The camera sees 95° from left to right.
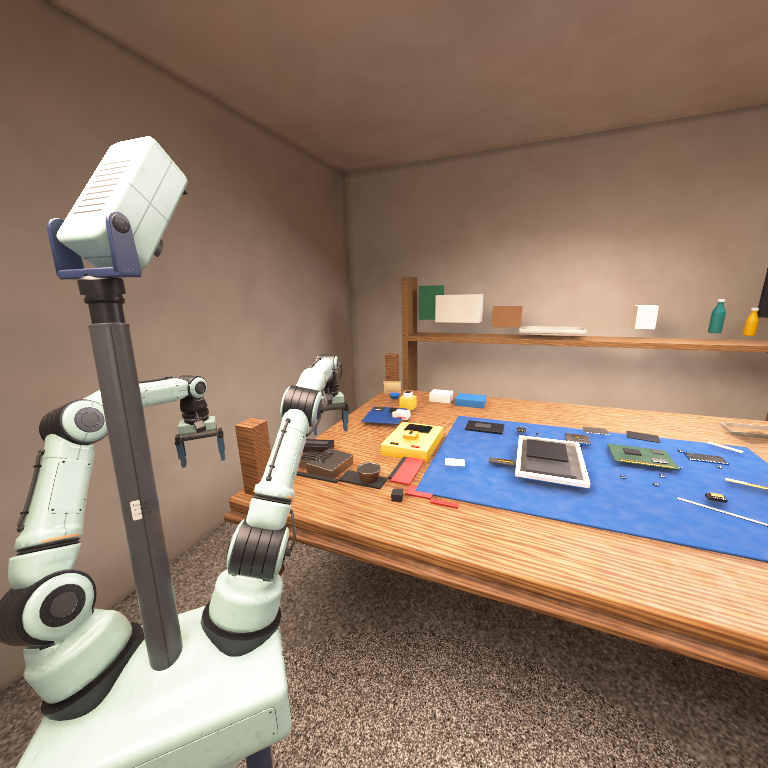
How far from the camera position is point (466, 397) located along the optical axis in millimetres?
2279

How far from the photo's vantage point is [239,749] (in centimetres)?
56.4

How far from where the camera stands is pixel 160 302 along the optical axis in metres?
1.846

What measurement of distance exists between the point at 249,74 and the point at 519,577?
254.3 centimetres

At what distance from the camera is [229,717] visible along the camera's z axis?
558 millimetres

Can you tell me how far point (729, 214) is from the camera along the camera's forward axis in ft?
8.152

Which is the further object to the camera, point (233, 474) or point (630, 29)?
point (233, 474)

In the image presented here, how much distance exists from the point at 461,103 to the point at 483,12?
75.0 cm

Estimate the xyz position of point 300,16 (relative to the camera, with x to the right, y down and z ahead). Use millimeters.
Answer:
(-346, -1521, 1456)

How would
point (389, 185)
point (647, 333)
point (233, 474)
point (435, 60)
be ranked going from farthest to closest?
point (389, 185) → point (647, 333) → point (233, 474) → point (435, 60)

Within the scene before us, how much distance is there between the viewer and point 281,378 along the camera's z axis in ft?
9.195

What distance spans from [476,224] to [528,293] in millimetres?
765

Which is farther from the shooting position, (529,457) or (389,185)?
(389,185)

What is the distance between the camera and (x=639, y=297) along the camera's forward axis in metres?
2.802

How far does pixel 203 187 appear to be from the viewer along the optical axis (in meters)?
2.028

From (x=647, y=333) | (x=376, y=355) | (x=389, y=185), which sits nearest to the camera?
(x=647, y=333)

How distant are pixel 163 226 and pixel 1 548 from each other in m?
1.599

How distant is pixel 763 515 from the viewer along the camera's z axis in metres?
1.125

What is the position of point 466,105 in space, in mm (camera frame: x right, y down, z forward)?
(518, -1747, 2207)

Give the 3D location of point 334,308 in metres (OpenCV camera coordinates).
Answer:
(-0.488, -0.745, 3.470)

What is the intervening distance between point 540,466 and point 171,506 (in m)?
1.956

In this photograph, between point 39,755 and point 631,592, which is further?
point 631,592

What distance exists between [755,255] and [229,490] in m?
4.022
